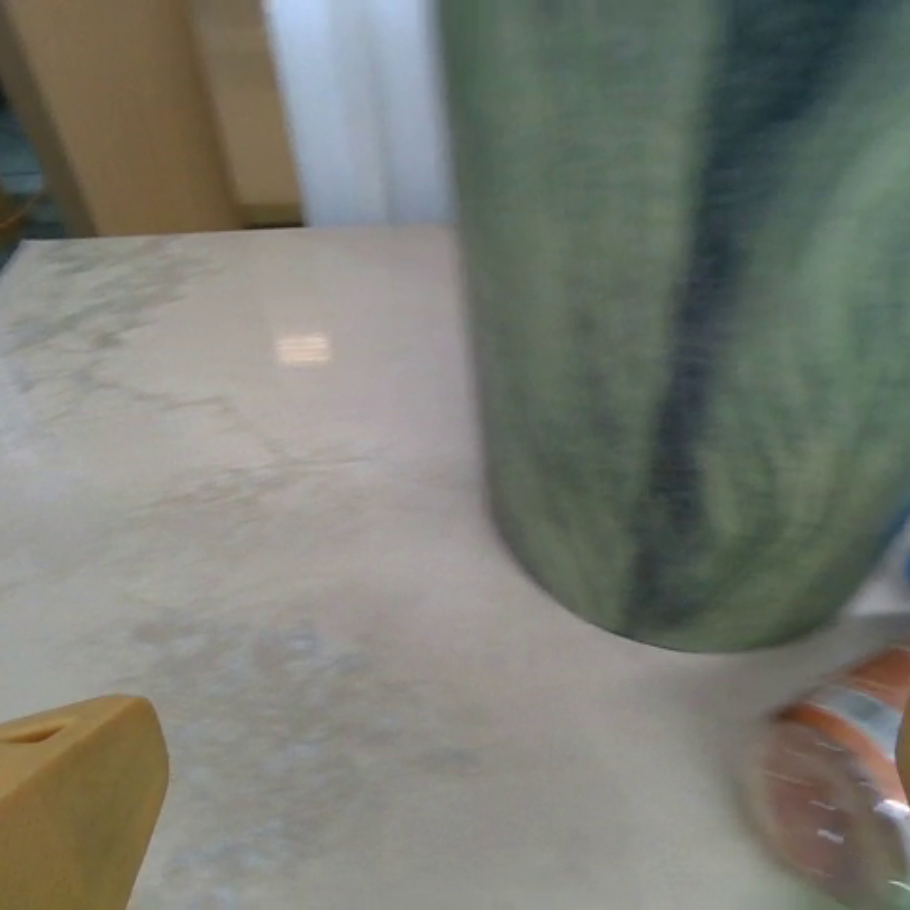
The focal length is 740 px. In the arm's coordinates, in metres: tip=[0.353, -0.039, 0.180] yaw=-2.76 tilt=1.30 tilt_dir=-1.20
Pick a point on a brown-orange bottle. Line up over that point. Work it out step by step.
Brown-orange bottle: pixel (852, 736)
Going straight down, the gripper lands: below the picture
Offset right in the picture ≈ 0.092 m
Offset up in the picture ≈ 0.052 m
Picture right, in the arm's axes = (cos(yaw), sin(yaw)) = (cos(-2.76), sin(-2.76)) = (-0.928, -0.372)
Picture up, in the arm's axes = (-sin(yaw), cos(yaw)) = (0.372, -0.928)
Move = offset right × picture right + offset up × picture up = 0.092 × (-0.928, -0.372) + 0.052 × (0.372, -0.928) = (-0.066, -0.082) m
Goal = tip + move = (0.353, -0.039) + (-0.066, -0.082) = (0.287, -0.121) m
Length of the move = √((-0.066)² + (-0.082)²) = 0.105 m
Lined up already (within 0.02 m)? 0.105 ≥ 0.02, so no
